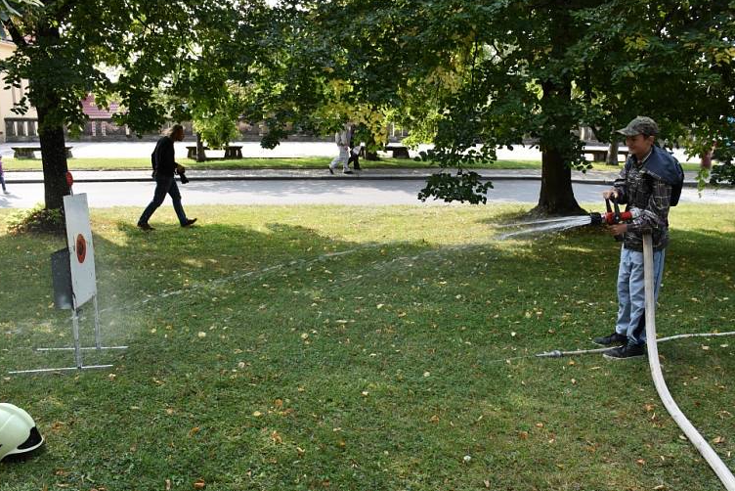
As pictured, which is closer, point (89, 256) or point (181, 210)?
point (89, 256)

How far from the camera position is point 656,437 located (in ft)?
15.7

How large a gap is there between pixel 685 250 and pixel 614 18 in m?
4.48

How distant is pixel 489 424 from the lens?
4.95 m

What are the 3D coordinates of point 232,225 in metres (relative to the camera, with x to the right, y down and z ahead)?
(-2.59, -0.38, 13.39)

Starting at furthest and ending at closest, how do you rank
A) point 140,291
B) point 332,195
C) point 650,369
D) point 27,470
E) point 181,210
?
1. point 332,195
2. point 181,210
3. point 140,291
4. point 650,369
5. point 27,470

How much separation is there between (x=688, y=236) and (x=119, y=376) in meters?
10.5

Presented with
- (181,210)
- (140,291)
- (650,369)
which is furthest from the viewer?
(181,210)

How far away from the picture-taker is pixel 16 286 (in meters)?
8.68

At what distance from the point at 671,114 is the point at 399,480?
22.8 feet

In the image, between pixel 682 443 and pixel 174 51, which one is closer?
pixel 682 443

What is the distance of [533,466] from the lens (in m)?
4.42

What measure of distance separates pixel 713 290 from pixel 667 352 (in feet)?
8.85

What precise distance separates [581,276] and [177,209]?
7200mm

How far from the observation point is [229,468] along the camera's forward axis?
433 cm

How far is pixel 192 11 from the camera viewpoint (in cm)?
1054

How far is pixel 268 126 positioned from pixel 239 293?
2577 mm

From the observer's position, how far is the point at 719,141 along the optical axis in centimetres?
886

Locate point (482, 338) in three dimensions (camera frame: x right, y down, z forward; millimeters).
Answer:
(1105, 899, 6743)

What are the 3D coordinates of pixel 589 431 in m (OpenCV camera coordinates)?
(1.54, 1.29, 4.87)

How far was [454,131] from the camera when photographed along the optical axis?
9.06 metres

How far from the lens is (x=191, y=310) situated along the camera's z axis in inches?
301

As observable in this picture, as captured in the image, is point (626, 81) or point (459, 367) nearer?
point (459, 367)
